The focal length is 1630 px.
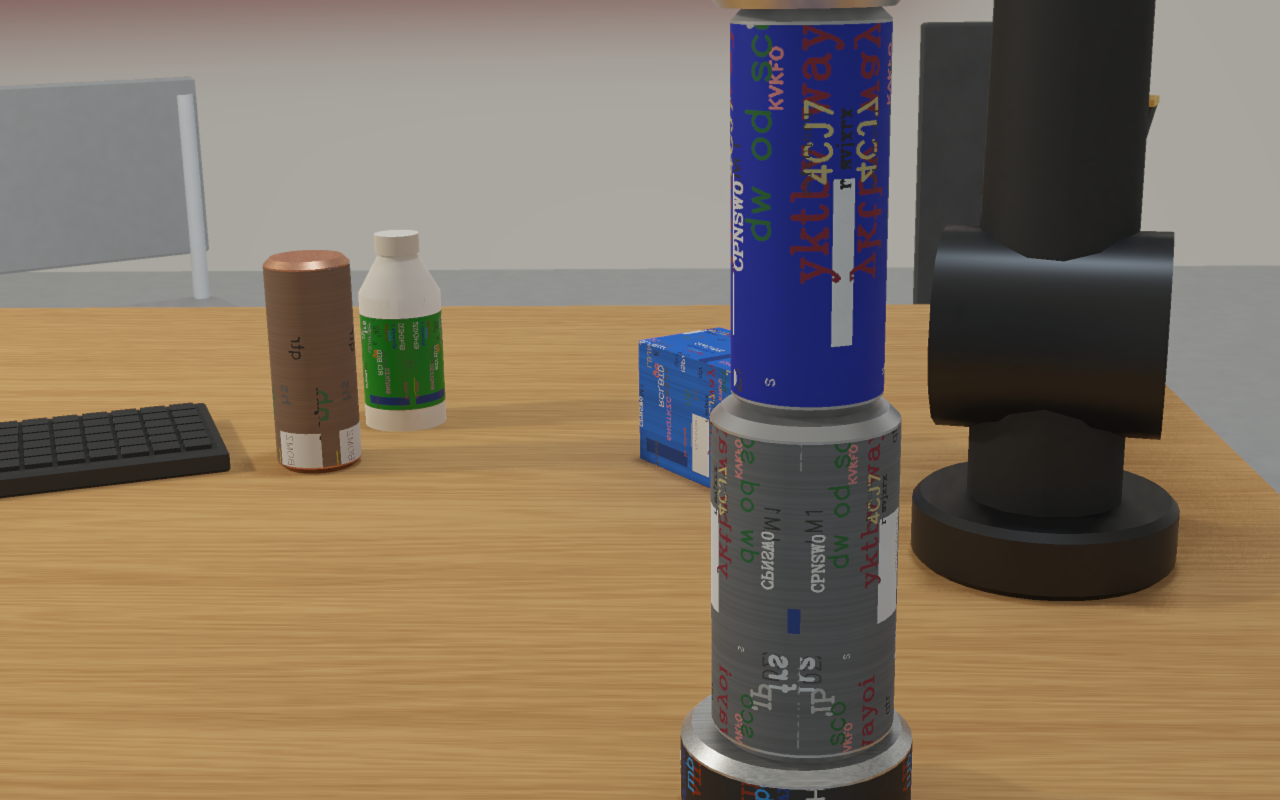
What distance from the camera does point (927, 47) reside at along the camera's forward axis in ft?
7.70

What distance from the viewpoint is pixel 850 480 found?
21.25 inches

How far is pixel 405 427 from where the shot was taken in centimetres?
111.0

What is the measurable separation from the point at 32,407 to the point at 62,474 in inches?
8.70

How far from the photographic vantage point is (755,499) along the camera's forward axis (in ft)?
1.79

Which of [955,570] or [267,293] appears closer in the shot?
[955,570]

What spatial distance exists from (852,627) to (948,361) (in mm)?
274

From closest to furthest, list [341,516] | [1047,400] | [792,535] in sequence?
[792,535], [1047,400], [341,516]

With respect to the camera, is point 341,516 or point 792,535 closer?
point 792,535

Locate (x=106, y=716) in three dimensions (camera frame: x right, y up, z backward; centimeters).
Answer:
(-22.7, -13.4, -69.2)

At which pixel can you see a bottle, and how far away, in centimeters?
(401, 338), 109.4 centimeters

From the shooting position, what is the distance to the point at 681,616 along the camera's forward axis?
2.587ft

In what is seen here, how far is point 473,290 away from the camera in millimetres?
5357

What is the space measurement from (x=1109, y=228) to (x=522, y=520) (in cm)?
35.9

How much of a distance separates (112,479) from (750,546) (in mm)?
578

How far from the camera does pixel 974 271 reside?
2.617 ft

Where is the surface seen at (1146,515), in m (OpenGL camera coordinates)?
(0.253, -0.058, -0.815)

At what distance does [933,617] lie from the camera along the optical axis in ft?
2.57
